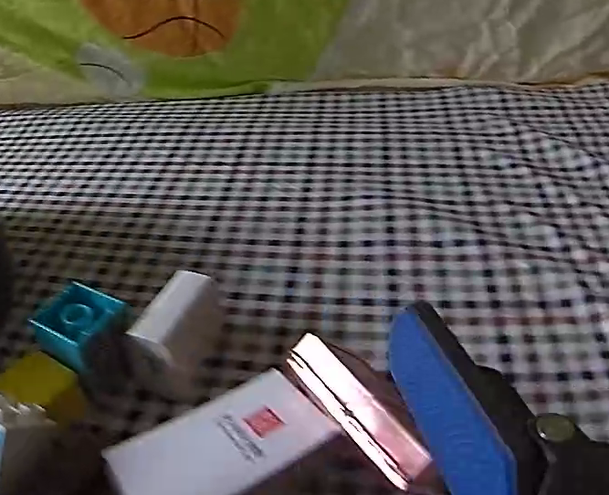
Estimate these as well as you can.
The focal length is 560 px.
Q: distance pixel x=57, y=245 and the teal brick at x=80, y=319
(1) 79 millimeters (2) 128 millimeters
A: 2
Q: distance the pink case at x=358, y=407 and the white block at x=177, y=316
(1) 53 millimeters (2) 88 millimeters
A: 2
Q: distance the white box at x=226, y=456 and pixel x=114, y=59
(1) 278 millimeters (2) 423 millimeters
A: 2
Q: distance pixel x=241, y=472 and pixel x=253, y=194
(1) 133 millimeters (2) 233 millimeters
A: 2
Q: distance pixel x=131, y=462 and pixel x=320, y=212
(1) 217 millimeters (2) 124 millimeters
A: 1
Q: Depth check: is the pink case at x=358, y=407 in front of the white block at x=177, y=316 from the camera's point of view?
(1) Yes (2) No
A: 1
